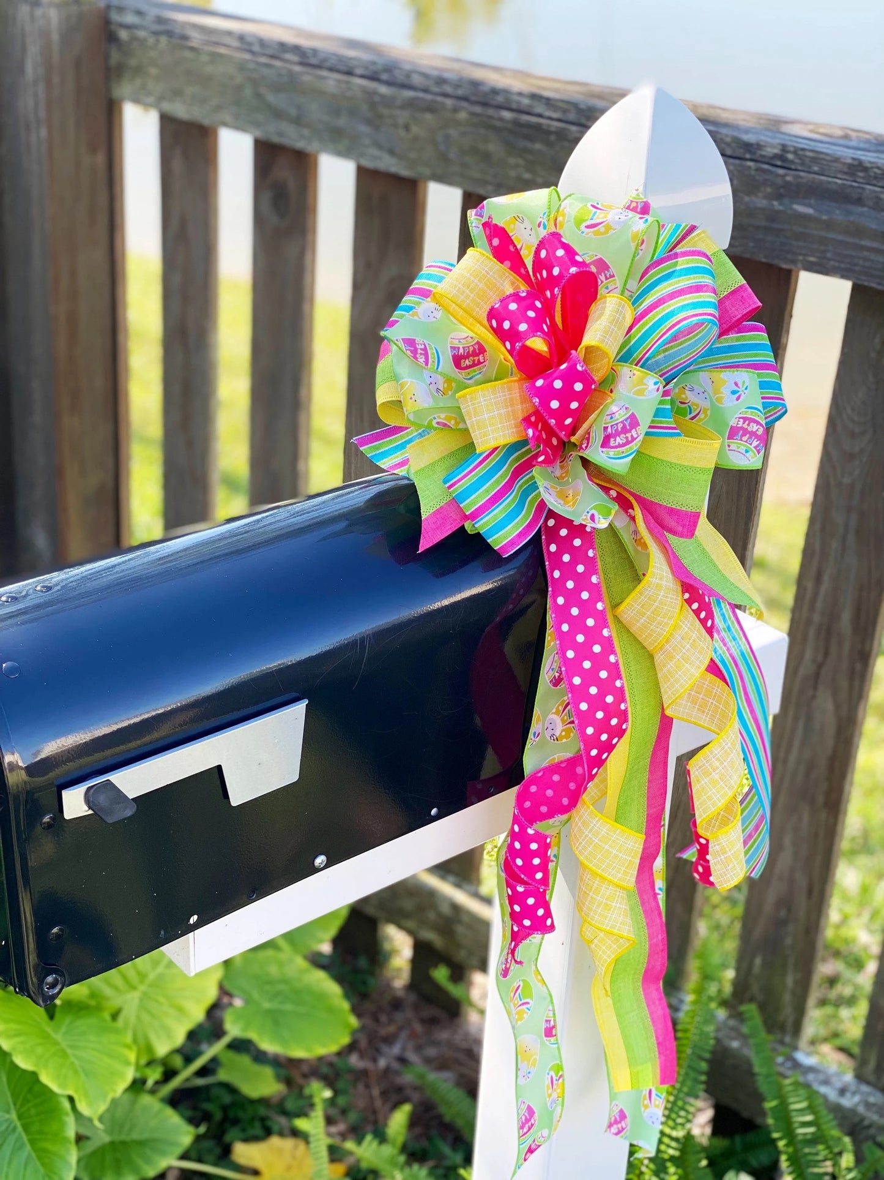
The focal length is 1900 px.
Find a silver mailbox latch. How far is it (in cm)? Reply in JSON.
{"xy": [226, 748], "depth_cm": 125.5}
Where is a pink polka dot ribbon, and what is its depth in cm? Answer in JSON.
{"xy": [588, 717], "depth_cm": 138.6}
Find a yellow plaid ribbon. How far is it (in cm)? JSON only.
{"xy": [693, 703], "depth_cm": 143.7}
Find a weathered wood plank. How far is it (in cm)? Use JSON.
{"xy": [742, 542], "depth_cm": 197.4}
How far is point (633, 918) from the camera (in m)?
1.479
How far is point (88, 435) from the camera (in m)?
2.824
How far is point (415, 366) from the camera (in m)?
1.364
